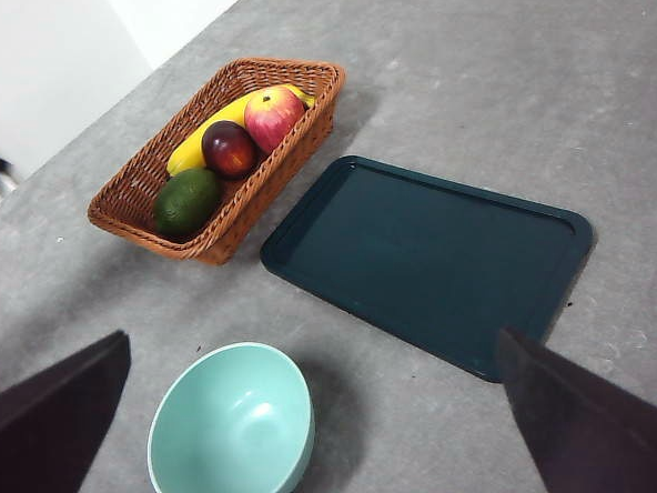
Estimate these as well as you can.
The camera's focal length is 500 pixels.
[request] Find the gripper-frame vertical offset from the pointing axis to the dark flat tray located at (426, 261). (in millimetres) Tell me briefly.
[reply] Shift 115mm down.
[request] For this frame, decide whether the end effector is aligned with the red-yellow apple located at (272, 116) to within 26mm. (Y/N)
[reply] N
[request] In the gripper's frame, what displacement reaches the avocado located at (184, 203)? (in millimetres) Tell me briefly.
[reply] It's 132mm left, 94mm down and 383mm forward.
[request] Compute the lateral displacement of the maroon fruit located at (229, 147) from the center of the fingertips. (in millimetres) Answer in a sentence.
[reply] The lateral move that lines the hand up with the maroon fruit located at (229, 147) is 91mm left.
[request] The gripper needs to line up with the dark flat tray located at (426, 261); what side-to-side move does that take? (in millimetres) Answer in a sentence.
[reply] The left/right gap between the gripper fingers and the dark flat tray located at (426, 261) measures 99mm right.
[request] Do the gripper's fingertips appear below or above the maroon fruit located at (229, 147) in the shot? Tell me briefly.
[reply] In the shot, the gripper's fingertips are below the maroon fruit located at (229, 147).
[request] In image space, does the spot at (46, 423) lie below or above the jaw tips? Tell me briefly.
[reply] The spot at (46, 423) appears below the jaw tips in the photo.
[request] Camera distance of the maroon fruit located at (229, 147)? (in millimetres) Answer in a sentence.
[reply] The maroon fruit located at (229, 147) has a depth from the camera of 543mm.
